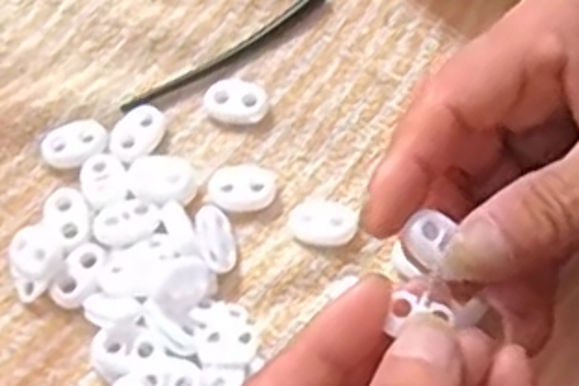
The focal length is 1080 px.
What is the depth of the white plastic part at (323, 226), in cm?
35.9
